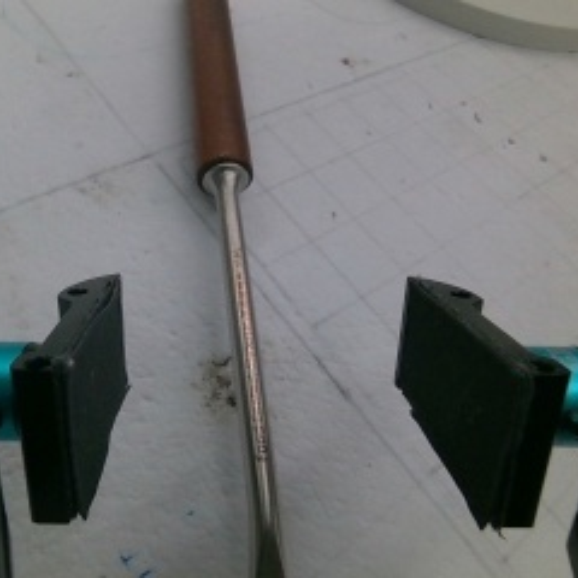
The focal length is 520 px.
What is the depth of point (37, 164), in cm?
16.7
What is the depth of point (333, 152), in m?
0.193
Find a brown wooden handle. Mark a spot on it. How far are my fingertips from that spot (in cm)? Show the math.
Where the fingertips would meet: pixel (256, 323), depth ≈ 11.4 cm
Brown wooden handle: pixel (220, 138), depth ≈ 16.1 cm
Forward = object depth − fingertip depth = 16.1 − 11.4 = 4.7 cm
Right of the fingertips ≈ -0.7 cm
Down from the fingertips ≈ -5.4 cm
Total distance = √(forward² + right² + down²) = √(4.7² + (-0.7)² + (-5.4)²) = 7.2 cm
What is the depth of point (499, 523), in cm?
7.2
